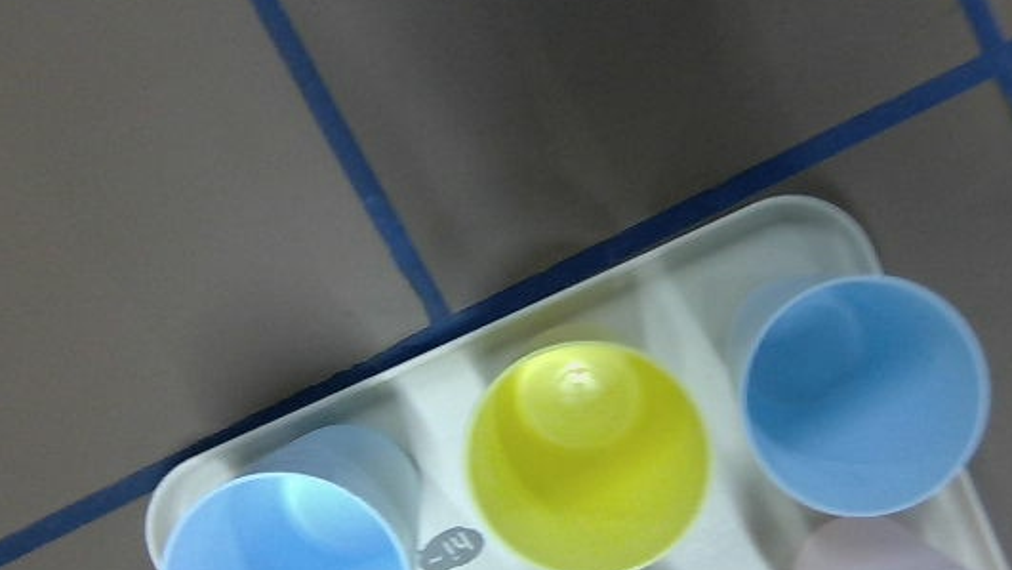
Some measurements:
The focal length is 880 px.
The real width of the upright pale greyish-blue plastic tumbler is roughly 8.7 centimeters.
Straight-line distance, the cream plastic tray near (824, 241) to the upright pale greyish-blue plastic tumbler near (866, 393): 6.2 centimeters.
